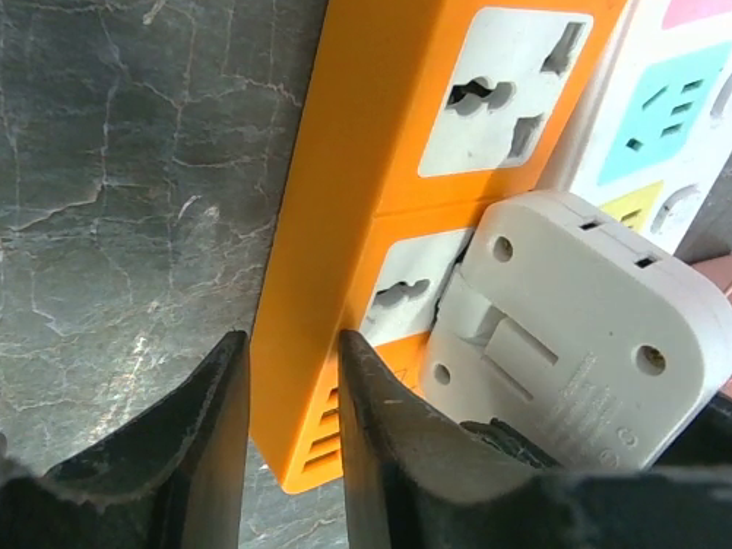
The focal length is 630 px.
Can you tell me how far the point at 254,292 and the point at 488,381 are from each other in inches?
2.53

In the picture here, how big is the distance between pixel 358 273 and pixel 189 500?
3.04 inches

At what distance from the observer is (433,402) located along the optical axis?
6.96 inches

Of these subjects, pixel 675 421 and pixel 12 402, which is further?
pixel 12 402

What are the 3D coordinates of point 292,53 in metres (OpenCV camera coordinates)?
(-0.015, -0.046, 0.128)

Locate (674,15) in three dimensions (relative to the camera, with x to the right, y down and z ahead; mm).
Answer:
(66, -56, 142)

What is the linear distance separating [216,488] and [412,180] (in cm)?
6.9

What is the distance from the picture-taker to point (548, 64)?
131 millimetres

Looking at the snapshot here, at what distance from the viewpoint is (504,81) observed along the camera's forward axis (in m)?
0.123

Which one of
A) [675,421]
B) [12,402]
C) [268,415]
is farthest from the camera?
[268,415]

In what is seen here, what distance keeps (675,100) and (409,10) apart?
9.1 centimetres

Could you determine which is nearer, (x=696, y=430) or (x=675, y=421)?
(x=675, y=421)

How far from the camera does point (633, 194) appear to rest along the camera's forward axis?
0.187m

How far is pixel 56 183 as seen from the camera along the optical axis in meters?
0.116

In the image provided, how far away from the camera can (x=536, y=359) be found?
144 millimetres

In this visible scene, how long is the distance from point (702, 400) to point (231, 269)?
0.105m

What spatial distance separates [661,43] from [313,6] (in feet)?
0.257

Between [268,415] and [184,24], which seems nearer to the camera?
[184,24]

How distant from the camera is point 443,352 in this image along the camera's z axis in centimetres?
16.7

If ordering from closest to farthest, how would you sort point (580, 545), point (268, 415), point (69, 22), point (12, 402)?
point (580, 545), point (69, 22), point (12, 402), point (268, 415)

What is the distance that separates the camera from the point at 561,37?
0.127 m

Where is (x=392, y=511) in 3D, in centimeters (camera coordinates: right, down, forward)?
(0.2, 2.5, 6.7)

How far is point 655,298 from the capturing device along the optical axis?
12.0 centimetres
